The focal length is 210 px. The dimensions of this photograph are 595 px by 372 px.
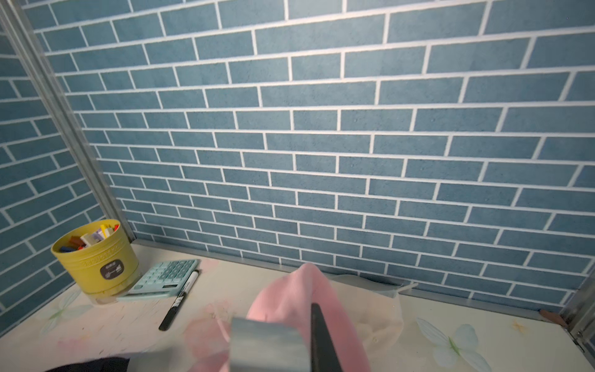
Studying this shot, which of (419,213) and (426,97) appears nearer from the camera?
(426,97)

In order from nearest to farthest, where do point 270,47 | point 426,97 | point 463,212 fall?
point 426,97 → point 270,47 → point 463,212

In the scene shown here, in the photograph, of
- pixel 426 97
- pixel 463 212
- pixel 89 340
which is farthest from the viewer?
pixel 89 340

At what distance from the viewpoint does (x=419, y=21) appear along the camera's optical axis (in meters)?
0.307

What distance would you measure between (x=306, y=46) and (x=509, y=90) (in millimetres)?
317

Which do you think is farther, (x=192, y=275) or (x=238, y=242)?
(x=238, y=242)

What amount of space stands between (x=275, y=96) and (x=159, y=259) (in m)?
0.567

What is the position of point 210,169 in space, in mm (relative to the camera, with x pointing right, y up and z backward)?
(-225, 54, -523)

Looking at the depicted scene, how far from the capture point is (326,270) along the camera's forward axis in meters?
0.570

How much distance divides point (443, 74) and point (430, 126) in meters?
0.074

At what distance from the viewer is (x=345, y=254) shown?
52.9cm

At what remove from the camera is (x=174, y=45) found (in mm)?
412

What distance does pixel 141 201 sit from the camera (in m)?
0.644

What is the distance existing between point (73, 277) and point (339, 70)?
2.225ft

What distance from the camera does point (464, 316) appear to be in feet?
1.447

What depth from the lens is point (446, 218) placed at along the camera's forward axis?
1.378 feet

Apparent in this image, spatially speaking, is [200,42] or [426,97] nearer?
[426,97]

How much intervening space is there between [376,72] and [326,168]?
0.184m

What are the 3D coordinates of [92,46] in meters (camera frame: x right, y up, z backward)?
(-0.455, 0.298, -0.457)

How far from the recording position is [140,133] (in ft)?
1.742

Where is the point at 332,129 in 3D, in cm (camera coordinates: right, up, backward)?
(6.2, 11.5, -40.6)

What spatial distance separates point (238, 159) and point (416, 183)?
38.5cm

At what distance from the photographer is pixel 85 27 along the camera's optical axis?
0.442 meters
